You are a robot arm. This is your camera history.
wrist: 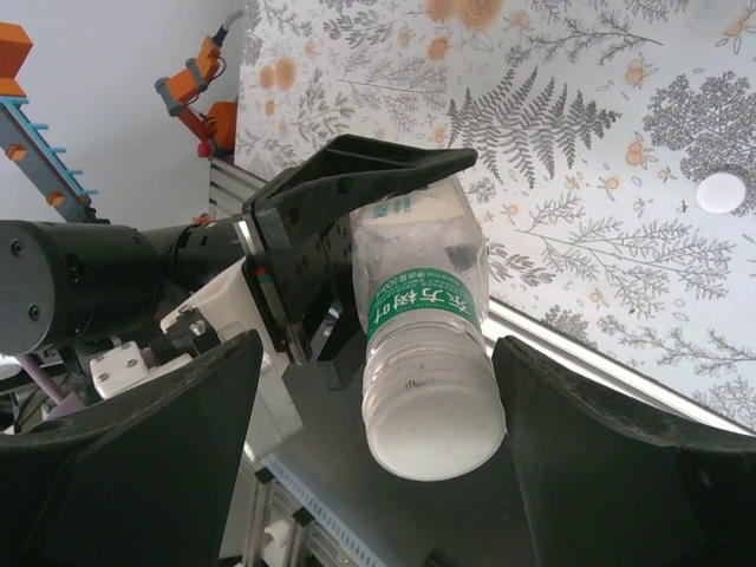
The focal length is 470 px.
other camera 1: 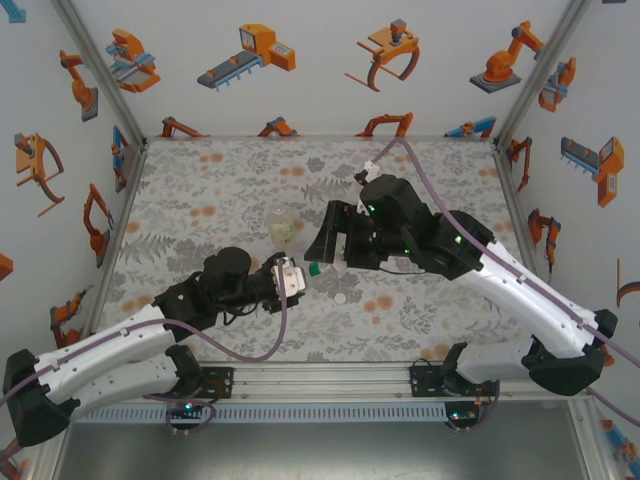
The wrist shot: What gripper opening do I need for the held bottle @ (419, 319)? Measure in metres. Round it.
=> 0.04 m
